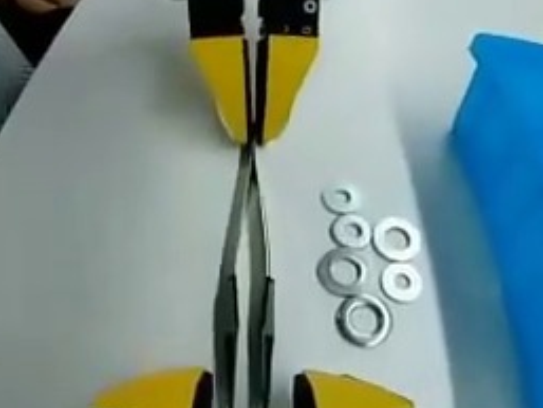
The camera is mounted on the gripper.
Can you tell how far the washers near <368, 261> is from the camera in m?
Estimated at 0.163 metres.
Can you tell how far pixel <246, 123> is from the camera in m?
Estimated at 0.182 metres.
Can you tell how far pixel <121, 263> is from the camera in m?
Estimated at 0.154 metres.
